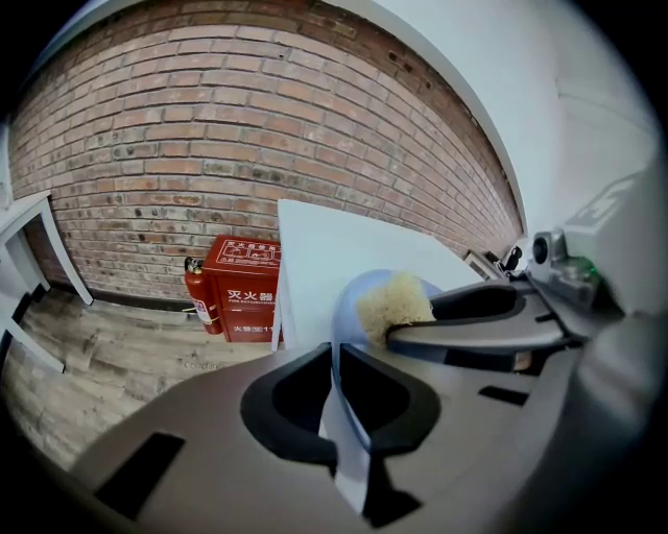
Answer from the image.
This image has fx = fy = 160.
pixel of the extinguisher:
(199, 297)
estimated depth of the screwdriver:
Not visible
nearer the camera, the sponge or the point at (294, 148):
The sponge
